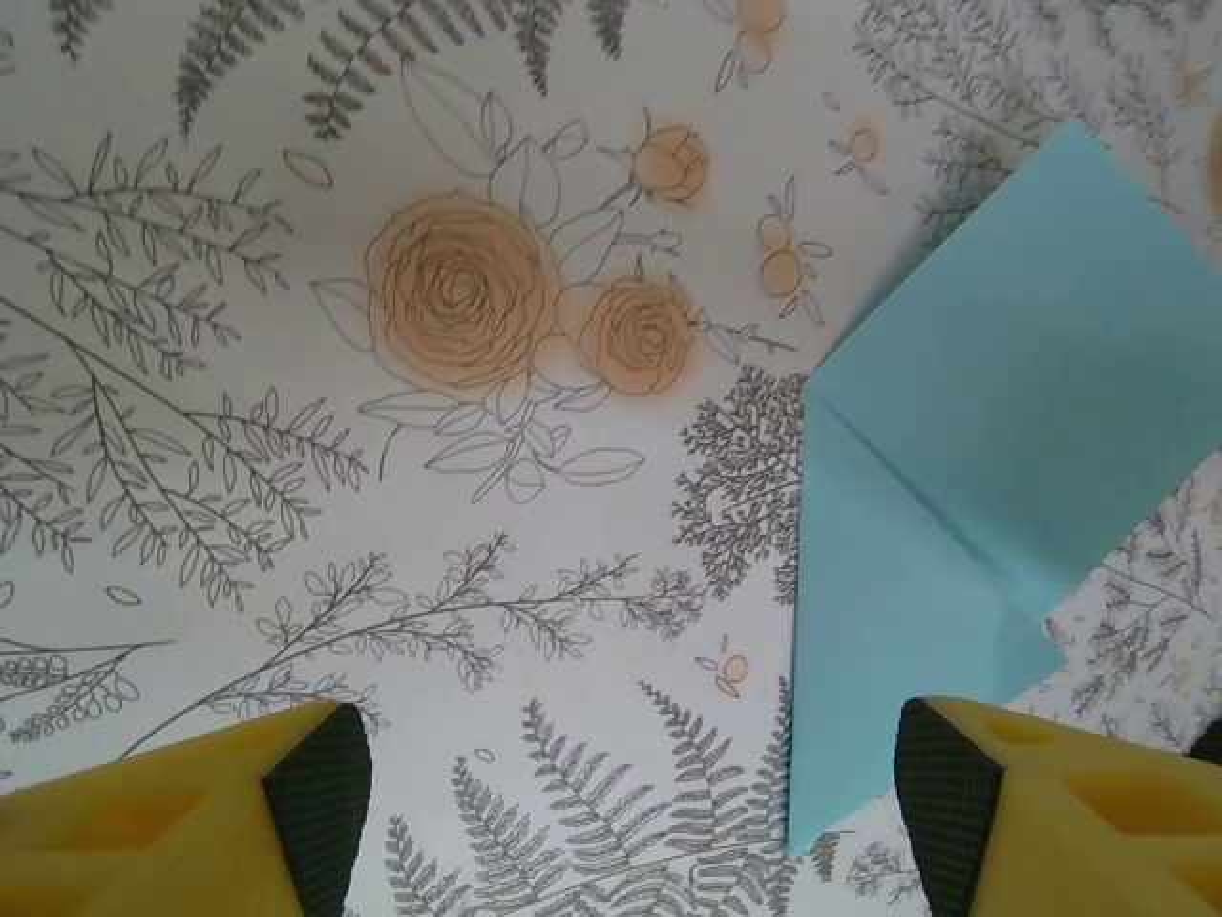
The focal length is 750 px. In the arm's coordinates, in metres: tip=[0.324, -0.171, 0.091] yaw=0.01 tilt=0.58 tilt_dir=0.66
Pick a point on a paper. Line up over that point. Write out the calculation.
Paper: pixel (1028, 392)
Where the gripper would land: (466, 588)
Gap right in the picture ≈ 0.149 m
Gap up in the picture ≈ 0.038 m
Picture right, in the arm's axes = (cos(yaw), sin(yaw)) = (cos(0.01), sin(0.01)) = (1.000, 0.010)
Picture up, in the arm's axes = (-sin(yaw), cos(yaw)) = (-0.010, 1.000)
Move = gap right * picture right + gap up * picture up = 0.149 * (1.000, 0.010) + 0.038 * (-0.010, 1.000) = (0.149, 0.039) m
New position = tip + move = (0.324, -0.171) + (0.149, 0.039) = (0.473, -0.132) m
Distance to move = sqrt(0.149^2 + 0.039^2) = 0.154 m
Lined up before the move (within 0.02 m)? 0.154 >= 0.02, so no
